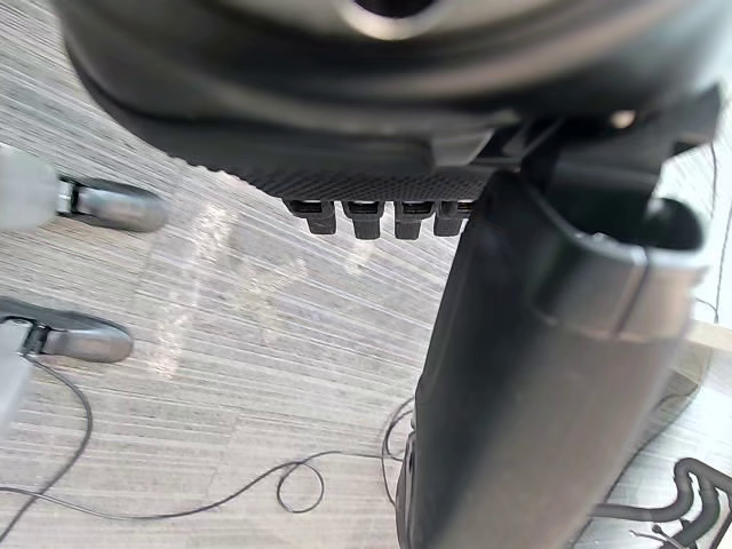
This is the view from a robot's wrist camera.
(1) Let me know the depth of the spot at pixel x=154, y=63. Measure in mm.
Solution: The depth of the spot at pixel x=154, y=63 is 43 mm.
(2) what is distance of the spot at pixel x=460, y=380 to the camera
Measure in mm.
Solution: Measured from the camera, the spot at pixel x=460, y=380 is 60 mm away.
(3) Which one is farther, camera-wise: the spot at pixel x=50, y=224 or the spot at pixel x=571, y=532?
Solution: From the camera's viewpoint, the farther of the spot at pixel x=50, y=224 and the spot at pixel x=571, y=532 is the spot at pixel x=50, y=224.
